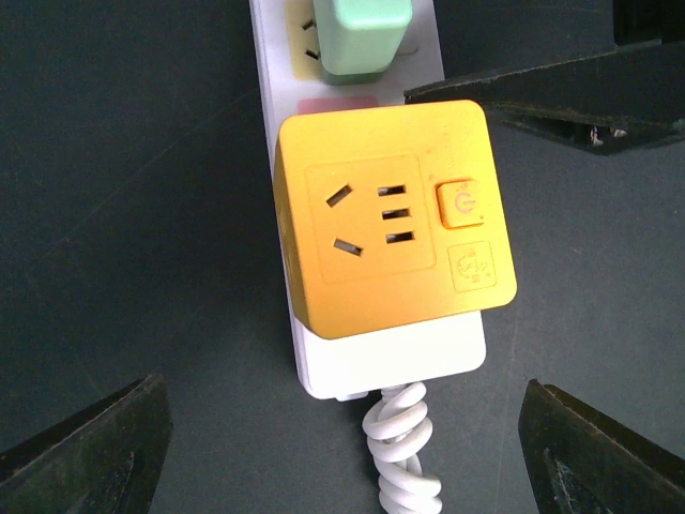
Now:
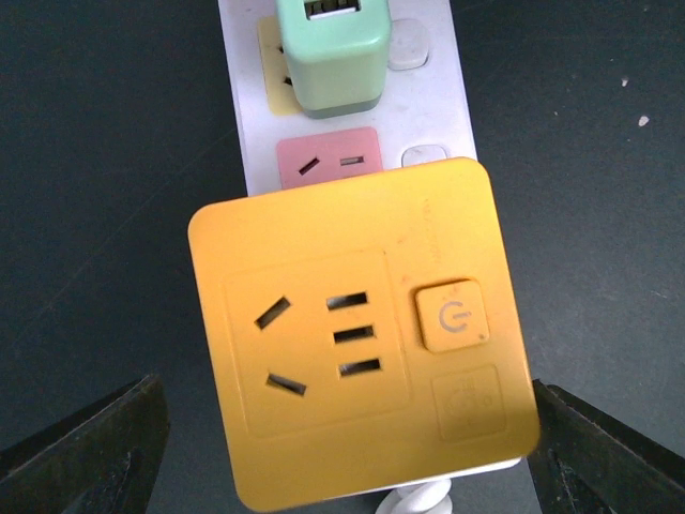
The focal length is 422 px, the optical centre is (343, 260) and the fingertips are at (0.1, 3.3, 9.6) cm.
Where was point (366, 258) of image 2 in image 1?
[405, 161]
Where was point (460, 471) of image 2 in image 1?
[466, 313]
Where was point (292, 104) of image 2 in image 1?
[312, 72]
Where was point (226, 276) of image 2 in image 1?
[307, 167]
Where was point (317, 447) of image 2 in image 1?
[370, 292]
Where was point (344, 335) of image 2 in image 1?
[389, 214]
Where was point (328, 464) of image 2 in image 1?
[377, 305]
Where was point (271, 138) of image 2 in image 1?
[293, 97]
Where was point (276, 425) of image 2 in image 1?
[341, 276]
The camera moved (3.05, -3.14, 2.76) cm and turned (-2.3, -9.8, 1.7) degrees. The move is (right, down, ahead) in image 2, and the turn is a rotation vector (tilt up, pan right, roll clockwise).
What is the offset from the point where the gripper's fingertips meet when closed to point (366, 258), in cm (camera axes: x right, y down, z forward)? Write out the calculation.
Same point in image 1: (405, 161)
Lens distortion: small
Corrected for the turn = (405, 161) rotated by (2.3, 9.8, -1.7) degrees = (479, 135)
Disparity in y = 135 - 258 = -123 px
Pixels from centre = 135 - 260 = -125 px
Depth = (focal length * move down - pixels from centre * move ahead) / disparity = (422 * (-3.14) - (-125) * 2.76) / (-123) = (-1325.08 - (-345)) / (-123) = -980.08 / (-123) = 8.0 cm
Right of the camera = (x - centre x) * depth / focal length = (366 - 343) * 8.0 / 422 = 0.4 cm
Down from the camera = (y - centre y) * depth / focal length = (258 - 260) * 8.0 / 422 = 0.0 cm
Offset = (right, down, depth) - fingertips = (0.4, 0.0, 8.0) - (0.1, 3.3, 9.6) = (0.3, -3.3, -1.6) cm
Between the fingers? no
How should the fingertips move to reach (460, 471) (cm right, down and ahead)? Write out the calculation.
Same point in image 1: (466, 313)
Lens distortion: small
Corrected for the turn = (466, 313) rotated by (2.3, 9.8, -1.7) degrees = (550, 294)
Disparity in y = 294 - 471 = -177 px
Pixels from centre = 294 - 260 = 34 px
Depth = (focal length * move down - pixels from centre * move ahead) / disparity = (422 * (-3.14) - 34 * 2.76) / (-177) = (-1325.08 - 93.84) / (-177) = -1418.92 / (-177) = 8.0 cm
Right of the camera = (x - centre x) * depth / focal length = (460 - 343) * 8.0 / 422 = 2.2 cm
Down from the camera = (y - centre y) * depth / focal length = (471 - 260) * 8.0 / 422 = 4.0 cm
Offset = (right, down, depth) - fingertips = (2.2, 4.0, 8.0) - (0.1, 3.3, 9.6) = (2.1, 0.7, -1.6) cm
Between the fingers? maybe
